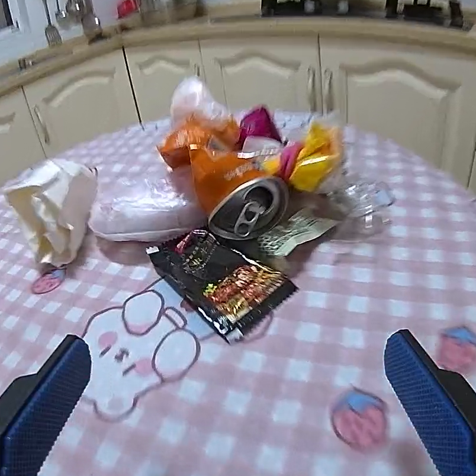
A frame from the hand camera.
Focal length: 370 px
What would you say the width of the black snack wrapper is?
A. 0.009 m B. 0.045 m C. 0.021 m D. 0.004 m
B.
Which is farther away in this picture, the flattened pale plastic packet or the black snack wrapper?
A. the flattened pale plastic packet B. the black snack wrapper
A.
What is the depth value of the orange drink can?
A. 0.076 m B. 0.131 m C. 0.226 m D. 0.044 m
C.
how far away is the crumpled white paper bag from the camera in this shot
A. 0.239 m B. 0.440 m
A.
